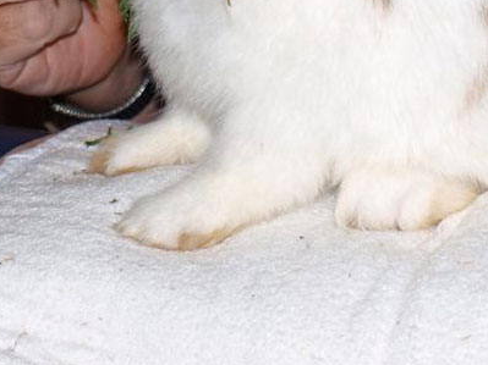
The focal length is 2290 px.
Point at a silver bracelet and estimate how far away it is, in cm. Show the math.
Location: (114, 111)
Endpoints: (53, 111), (155, 98)
Size in pixels = sqrt((155 - 53)^2 + (111 - 98)^2) = 103 px
Real size ≈ 5.5 cm
Distance = focal length * real size / size in pixels = 2290 * 5.5 / 103 = 122.3 cm
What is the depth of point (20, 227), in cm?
98.3
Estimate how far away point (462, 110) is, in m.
0.942
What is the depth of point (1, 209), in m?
1.003
